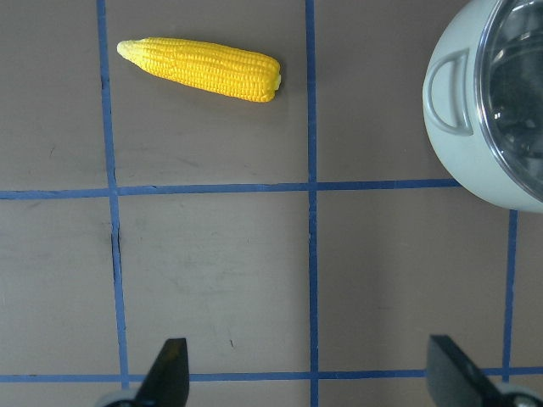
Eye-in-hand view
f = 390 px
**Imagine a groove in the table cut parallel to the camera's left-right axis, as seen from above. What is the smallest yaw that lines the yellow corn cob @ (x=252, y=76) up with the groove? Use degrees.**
Roughly 12°.

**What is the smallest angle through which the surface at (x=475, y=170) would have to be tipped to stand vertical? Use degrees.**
Roughly 5°.

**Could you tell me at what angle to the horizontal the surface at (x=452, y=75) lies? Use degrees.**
Roughly 68°.

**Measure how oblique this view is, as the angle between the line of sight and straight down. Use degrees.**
Roughly 6°.

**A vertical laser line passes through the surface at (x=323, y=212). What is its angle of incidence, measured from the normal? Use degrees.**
Roughly 0°.

